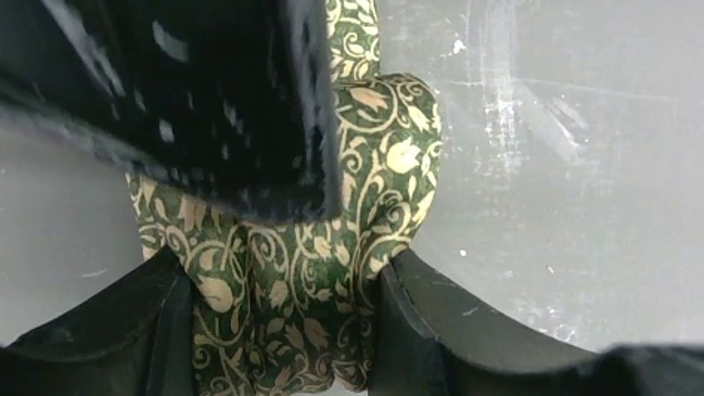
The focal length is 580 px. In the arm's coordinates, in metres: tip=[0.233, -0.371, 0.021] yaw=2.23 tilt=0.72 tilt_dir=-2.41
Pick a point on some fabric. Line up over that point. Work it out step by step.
Fabric: at (283, 316)
Spot straight below the gripper: (289, 227)
Offset right in the image ≈ 0.003 m
Offset up in the image ≈ -0.002 m
Image right, in the arm's axes = (cos(yaw), sin(yaw)) = (cos(2.23), sin(2.23)) = (-0.612, 0.790)
Image up, in the arm's axes = (-sin(yaw), cos(yaw)) = (-0.790, -0.612)
Move = offset right × image right + offset up × image up = 0.003 × (-0.612, 0.790) + (-0.002) × (-0.790, -0.612) = (0.000, 0.004) m
Goal = tip + move = (0.233, -0.371) + (0.000, 0.004) = (0.233, -0.367) m
Distance to move = √(0.000² + 0.004²) = 0.004 m
Lined up already (within 0.02 m)? 0.004 < 0.02, so yes
